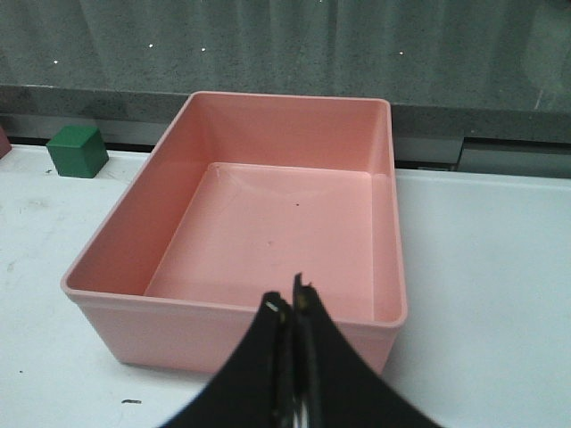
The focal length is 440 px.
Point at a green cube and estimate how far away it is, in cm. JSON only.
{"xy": [78, 152], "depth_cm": 55.8}
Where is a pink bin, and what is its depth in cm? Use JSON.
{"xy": [260, 189], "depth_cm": 55.2}
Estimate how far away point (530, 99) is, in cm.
52.9
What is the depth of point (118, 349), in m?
0.356
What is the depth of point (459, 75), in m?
0.584
